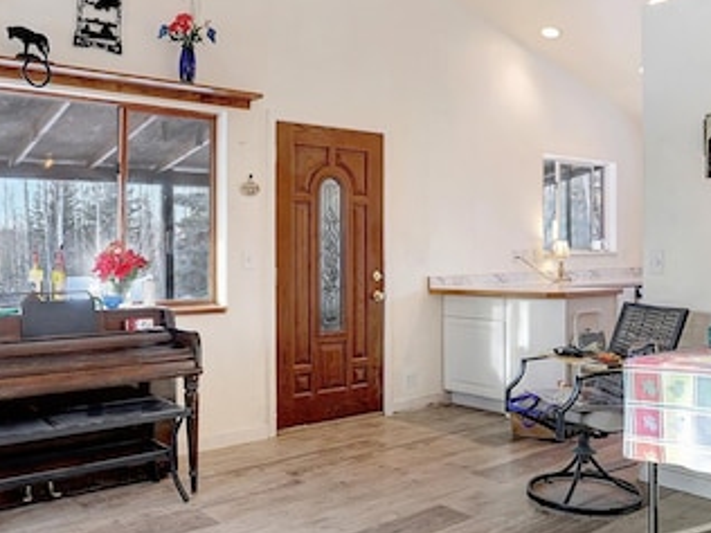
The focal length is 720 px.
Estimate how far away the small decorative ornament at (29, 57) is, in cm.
369.1
